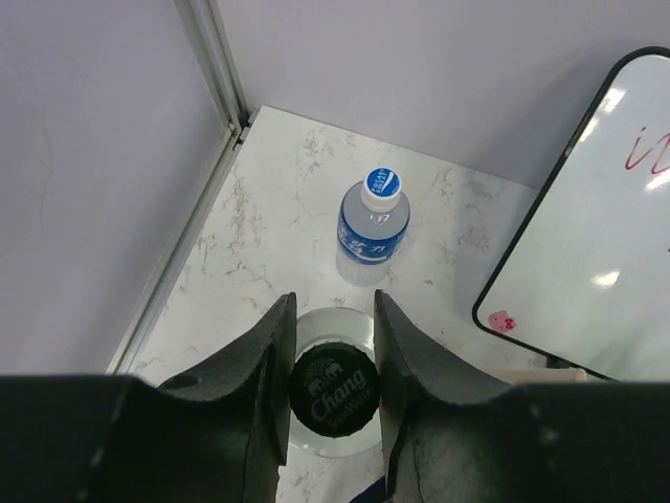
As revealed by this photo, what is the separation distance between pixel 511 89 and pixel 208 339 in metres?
0.425

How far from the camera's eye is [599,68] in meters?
0.359

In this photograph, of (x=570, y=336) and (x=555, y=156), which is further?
(x=555, y=156)

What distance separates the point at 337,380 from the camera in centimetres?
10.9

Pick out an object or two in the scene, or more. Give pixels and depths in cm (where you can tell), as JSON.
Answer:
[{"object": "black Chang cap", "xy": [333, 391], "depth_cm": 10.8}, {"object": "blue-labelled water bottle", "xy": [374, 224]}]

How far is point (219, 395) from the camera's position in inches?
2.42

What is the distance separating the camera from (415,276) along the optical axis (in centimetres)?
50.4

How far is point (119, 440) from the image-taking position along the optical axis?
0.037 metres

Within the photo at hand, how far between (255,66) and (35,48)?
0.263 meters

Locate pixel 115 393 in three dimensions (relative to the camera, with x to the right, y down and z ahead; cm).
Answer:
(-2.0, 1.3, 3.7)

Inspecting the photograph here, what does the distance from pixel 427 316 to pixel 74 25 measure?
434 mm

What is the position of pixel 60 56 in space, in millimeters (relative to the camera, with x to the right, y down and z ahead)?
(-212, -149, 306)

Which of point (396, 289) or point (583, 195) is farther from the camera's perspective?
point (396, 289)

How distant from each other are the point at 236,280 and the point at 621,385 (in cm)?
48.8

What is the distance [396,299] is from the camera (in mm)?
495

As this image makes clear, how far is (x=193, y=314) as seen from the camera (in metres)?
0.483

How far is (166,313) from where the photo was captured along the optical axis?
1.585 ft

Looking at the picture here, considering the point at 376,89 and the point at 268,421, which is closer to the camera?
the point at 268,421
